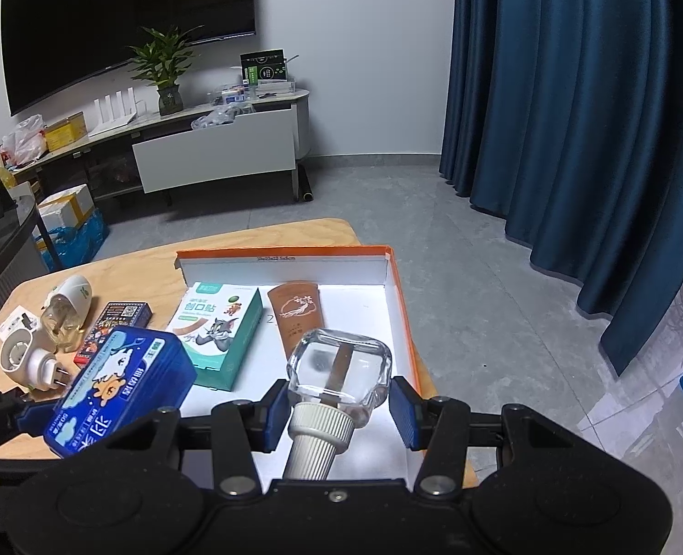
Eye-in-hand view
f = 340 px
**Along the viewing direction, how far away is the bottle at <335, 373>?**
131mm

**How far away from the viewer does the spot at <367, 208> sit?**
1344mm

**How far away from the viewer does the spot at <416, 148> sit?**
1664mm

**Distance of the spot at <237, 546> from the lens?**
38mm

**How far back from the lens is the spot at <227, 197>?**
1436mm

